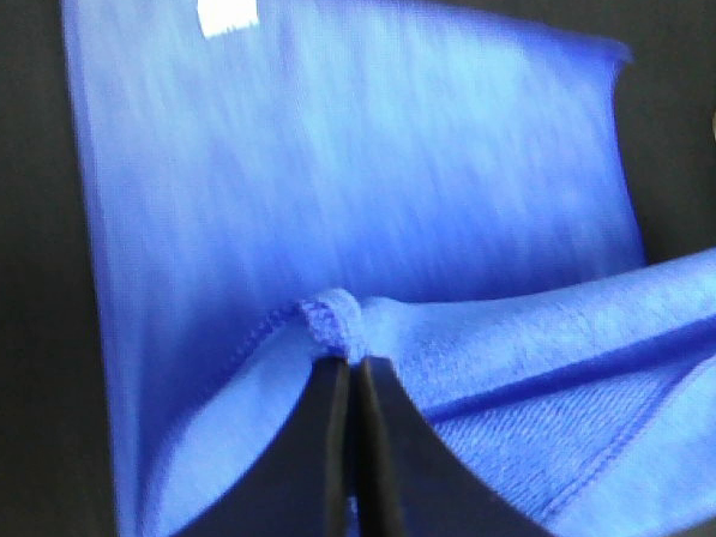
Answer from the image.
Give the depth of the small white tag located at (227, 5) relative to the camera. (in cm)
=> It's roughly 26.5 centimeters from the lens.
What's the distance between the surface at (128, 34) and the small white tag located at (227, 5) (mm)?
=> roughly 50 millimeters
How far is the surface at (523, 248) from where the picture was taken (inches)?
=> Depth: 13.3 inches.
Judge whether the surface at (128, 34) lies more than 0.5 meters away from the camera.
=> No
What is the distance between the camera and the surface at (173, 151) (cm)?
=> Roughly 23.9 centimeters.
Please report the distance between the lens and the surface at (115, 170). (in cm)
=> Looks like 22.6 centimeters.
